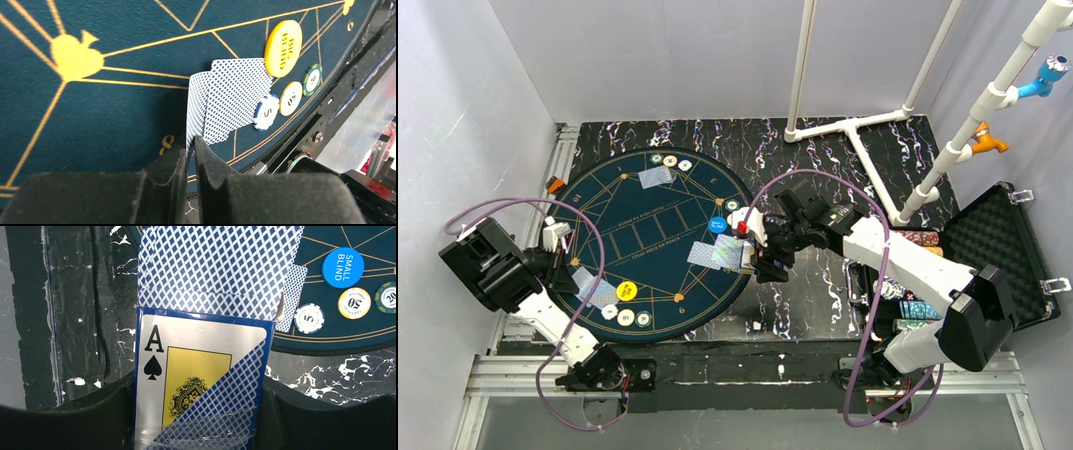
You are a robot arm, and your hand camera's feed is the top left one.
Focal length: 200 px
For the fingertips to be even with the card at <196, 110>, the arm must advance 1.2 cm.
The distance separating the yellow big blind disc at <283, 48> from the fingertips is 11.5 cm.
